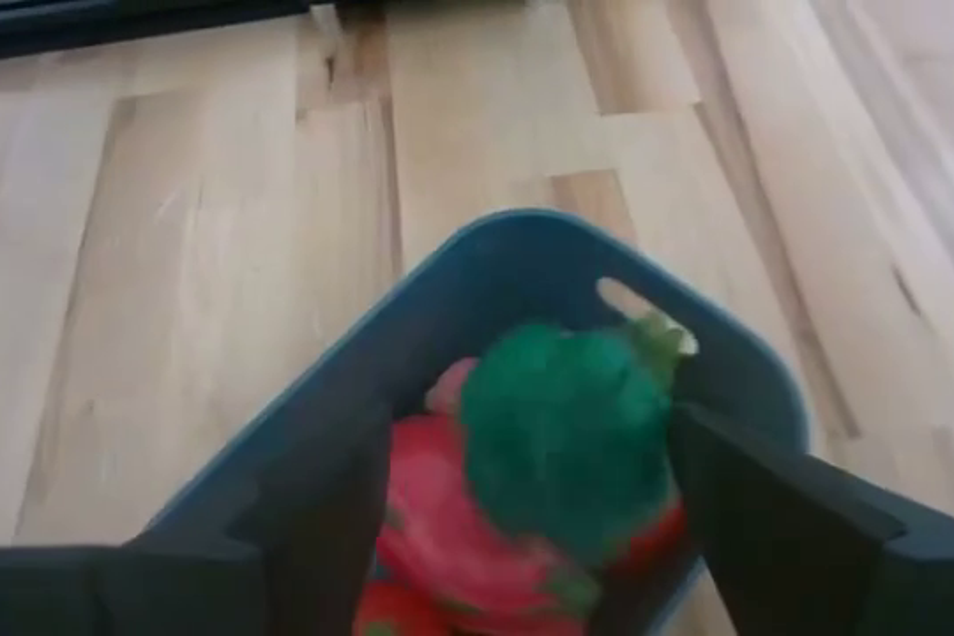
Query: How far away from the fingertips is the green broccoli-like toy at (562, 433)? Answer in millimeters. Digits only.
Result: 8
